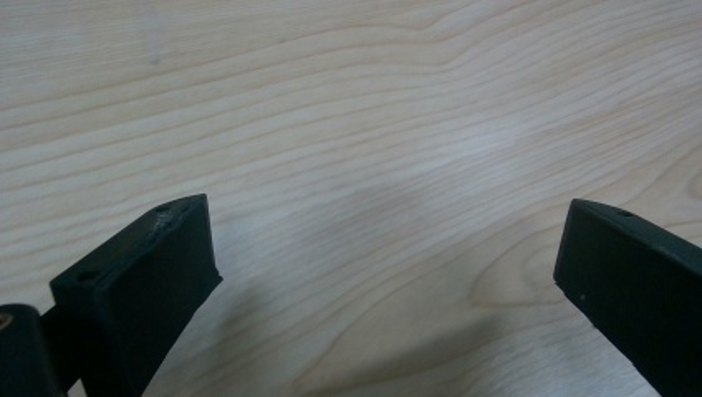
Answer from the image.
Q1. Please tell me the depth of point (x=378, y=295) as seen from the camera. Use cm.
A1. That's 11.1 cm.

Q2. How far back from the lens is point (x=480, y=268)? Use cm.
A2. 11.6 cm, roughly.

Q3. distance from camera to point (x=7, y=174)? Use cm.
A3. Roughly 12.7 cm.

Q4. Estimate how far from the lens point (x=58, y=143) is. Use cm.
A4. Point (x=58, y=143) sits about 13.4 cm away.

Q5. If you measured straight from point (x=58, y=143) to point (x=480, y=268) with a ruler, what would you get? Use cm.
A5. About 15.9 cm, straight-line.

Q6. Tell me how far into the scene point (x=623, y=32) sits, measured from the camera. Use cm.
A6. 17.6 cm or so.

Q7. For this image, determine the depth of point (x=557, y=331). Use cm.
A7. 10.7 cm, roughly.

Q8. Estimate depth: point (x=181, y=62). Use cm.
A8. It's roughly 15.6 cm from the lens.

